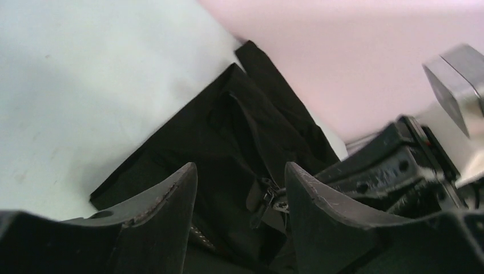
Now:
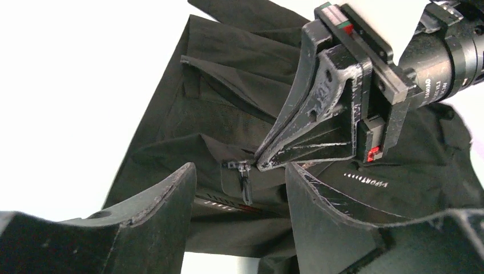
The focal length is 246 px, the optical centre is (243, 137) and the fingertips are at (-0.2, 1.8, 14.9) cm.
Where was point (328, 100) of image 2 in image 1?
[389, 183]
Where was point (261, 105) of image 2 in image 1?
[265, 163]
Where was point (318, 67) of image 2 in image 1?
[393, 155]
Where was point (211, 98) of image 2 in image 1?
[227, 135]
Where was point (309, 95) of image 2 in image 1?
[366, 170]
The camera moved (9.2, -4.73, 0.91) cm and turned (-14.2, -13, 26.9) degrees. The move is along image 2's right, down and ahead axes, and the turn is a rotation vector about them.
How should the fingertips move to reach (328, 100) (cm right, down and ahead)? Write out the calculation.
In image 1: (389, 183)
Lens distortion: small
Without the rotation = (389, 183) rotated by (14.2, 13, -26.9) degrees = (472, 25)
Parallax in x = 472 − 328 = 144 px
Pixels from centre = 472 − 243 = 229 px
Depth = (focal length × move right − pixels from centre × move ahead) / parallax = (246 × 9.2 − 229 × 0.91) / 144 = (2263.2 − 208.39) / 144 = 2054.81 / 144 = 14.3 cm
Right of the camera = (x − centre x) × depth / focal length = (328 − 243) × 14.3 / 246 = 4.9 cm
Down from the camera = (y − centre y) × depth / focal length = (100 − 137) × 14.3 / 246 = -2.2 cm
From the fingertips = (right, down, depth) − fingertips = (4.9, -2.2, 14.3) − (-0.2, 1.8, 14.9) = (5.1, -4.0, -0.6) cm
Is that point where the fingertips would close? no
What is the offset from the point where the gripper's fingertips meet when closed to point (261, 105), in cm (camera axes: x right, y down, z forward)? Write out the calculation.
In image 1: (265, 163)
Lens distortion: small
Without the rotation = (265, 163) rotated by (14.2, 13, -26.9) degrees = (318, 76)
Parallax in x = 318 − 261 = 57 px
Pixels from centre = 318 − 243 = 75 px
Depth = (focal length × move right − pixels from centre × move ahead) / parallax = (246 × 9.2 − 75 × 0.91) / 57 = (2263.2 − 68.25) / 57 = 2194.95 / 57 = 38.5 cm
Right of the camera = (x − centre x) × depth / focal length = (261 − 243) × 38.5 / 246 = 2.8 cm
Down from the camera = (y − centre y) × depth / focal length = (105 − 137) × 38.5 / 246 = -5.0 cm
From the fingertips = (right, down, depth) − fingertips = (2.8, -5.0, 38.5) − (-0.2, 1.8, 14.9) = (3.0, -6.8, 23.6) cm
Is that point where the fingertips would close? no
